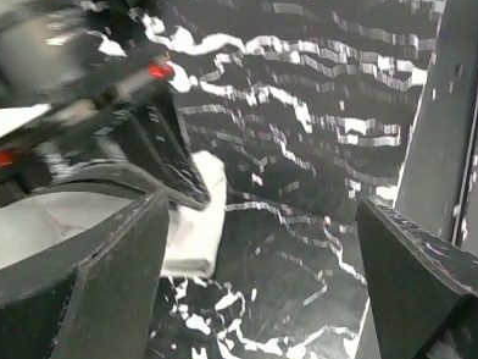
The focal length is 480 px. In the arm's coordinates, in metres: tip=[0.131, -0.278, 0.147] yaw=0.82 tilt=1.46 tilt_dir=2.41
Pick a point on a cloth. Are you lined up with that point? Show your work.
Cloth: at (36, 230)
Where the gripper would land if it went straight down: (285, 321)
Offset right in the image ≈ -0.155 m
Offset up in the image ≈ 0.053 m
Image right, in the arm's axes = (cos(yaw), sin(yaw)) = (cos(0.82), sin(0.82)) = (0.682, 0.731)
Image up, in the arm's axes = (-sin(yaw), cos(yaw)) = (-0.731, 0.682)
Move = offset right * image right + offset up * image up = -0.155 * (0.682, 0.731) + 0.053 * (-0.731, 0.682) = (-0.144, -0.077) m
Target = tip + move = (0.131, -0.278) + (-0.144, -0.077) = (-0.013, -0.355) m
Distance to move = sqrt((-0.144)^2 + (-0.077)^2) = 0.163 m
Lined up (within 0.02 m)? 0.163 >= 0.02, so no
